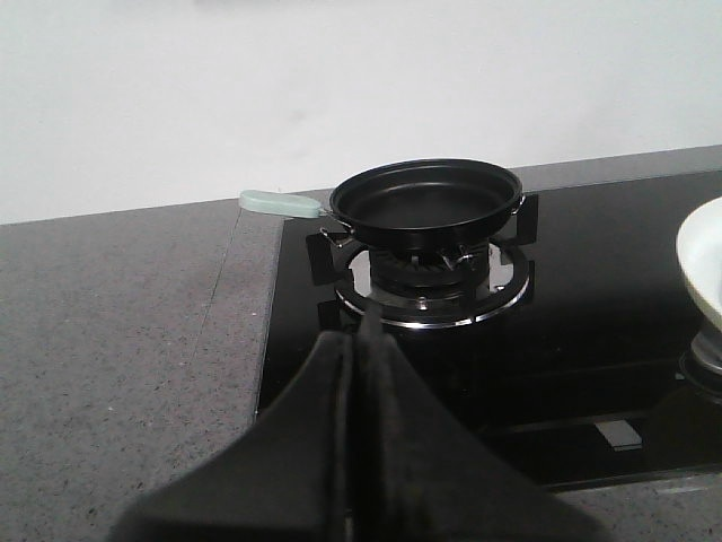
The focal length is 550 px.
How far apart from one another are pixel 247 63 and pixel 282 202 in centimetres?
33.3

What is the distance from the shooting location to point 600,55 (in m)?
0.709

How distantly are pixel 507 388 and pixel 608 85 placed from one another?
1.697 feet

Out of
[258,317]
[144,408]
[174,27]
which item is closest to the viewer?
[144,408]

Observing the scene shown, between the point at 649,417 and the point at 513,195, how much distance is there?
0.191 m

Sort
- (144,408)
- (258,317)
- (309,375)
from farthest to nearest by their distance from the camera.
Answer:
(258,317) → (144,408) → (309,375)

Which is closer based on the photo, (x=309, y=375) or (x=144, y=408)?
(x=309, y=375)

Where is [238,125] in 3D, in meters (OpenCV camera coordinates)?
(-0.160, -0.155, 0.718)

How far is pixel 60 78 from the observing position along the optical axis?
673 millimetres

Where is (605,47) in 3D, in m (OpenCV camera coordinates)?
(0.307, -0.250, 0.705)

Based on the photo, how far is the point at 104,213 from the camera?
75.3cm

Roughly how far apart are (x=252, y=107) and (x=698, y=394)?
22.41 inches

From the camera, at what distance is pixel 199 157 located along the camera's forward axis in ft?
2.408

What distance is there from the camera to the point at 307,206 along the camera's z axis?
1.397ft

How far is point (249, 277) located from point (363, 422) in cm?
47.5

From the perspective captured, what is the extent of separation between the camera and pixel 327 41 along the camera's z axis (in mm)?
678

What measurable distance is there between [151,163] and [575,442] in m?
0.611

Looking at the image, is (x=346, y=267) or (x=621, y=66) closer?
(x=346, y=267)

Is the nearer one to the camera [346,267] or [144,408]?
[144,408]

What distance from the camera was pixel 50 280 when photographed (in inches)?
23.44

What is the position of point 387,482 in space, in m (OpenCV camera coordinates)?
(0.003, 0.031, 0.072)

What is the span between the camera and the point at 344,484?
8.2 cm

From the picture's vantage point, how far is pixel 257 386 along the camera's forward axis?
0.410 m
